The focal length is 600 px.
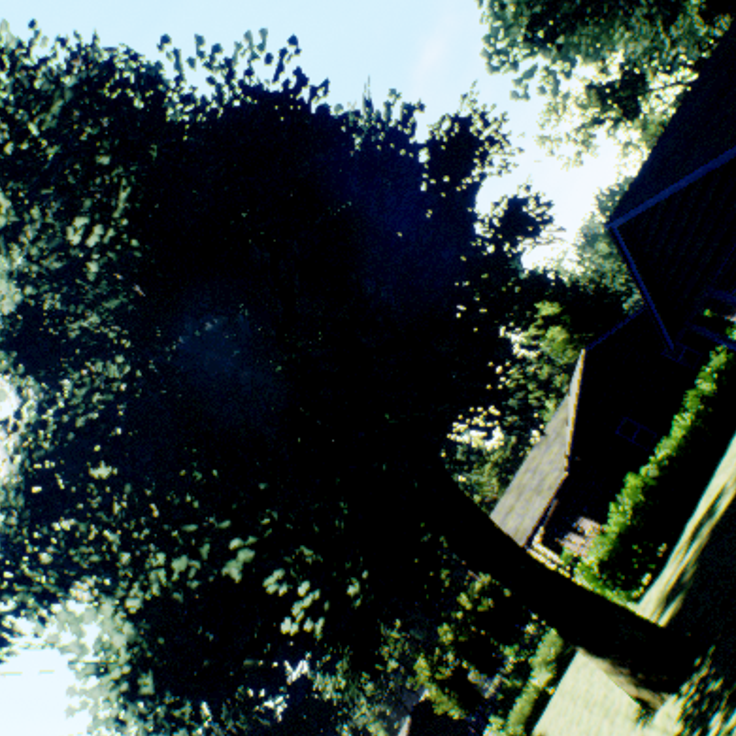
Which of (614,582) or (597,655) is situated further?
(614,582)

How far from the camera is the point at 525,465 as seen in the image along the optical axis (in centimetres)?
3634

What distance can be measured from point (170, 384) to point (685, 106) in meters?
12.0

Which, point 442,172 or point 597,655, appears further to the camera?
point 442,172

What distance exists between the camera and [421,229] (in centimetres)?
1424

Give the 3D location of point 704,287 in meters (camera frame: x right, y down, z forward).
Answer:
(7.61, -1.99, 14.73)

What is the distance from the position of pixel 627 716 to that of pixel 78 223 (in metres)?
18.9

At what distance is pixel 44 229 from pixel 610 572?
24.9 meters

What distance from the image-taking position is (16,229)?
10.00 m

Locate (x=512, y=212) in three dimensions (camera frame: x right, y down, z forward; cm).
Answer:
(579, -660, 2513)

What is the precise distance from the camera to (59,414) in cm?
1071

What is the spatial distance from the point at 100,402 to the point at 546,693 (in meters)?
32.8

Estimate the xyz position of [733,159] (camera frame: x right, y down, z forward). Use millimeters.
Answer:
(5916, -3513, 10313)

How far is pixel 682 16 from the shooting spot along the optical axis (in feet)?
87.4

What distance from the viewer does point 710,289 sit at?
14.8 metres

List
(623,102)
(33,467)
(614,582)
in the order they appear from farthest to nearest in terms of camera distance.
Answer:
(623,102), (614,582), (33,467)

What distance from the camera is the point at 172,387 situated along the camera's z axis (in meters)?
10.7

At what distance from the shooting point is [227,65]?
58.1 ft

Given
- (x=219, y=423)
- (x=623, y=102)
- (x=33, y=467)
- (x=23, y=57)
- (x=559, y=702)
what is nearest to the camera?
(x=219, y=423)

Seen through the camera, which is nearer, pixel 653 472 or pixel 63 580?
pixel 63 580

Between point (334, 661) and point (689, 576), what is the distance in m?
13.0

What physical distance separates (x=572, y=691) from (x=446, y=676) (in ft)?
64.0

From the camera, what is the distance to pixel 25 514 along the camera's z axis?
38.0ft
